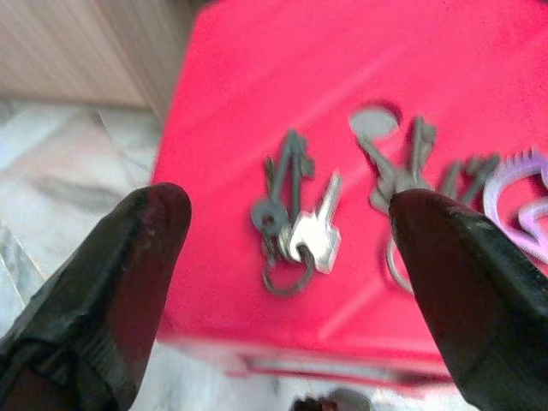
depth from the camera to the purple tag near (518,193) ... 16 cm
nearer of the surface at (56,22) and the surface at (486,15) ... the surface at (486,15)
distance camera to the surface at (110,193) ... 73 cm
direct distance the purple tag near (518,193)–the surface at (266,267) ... 12 cm
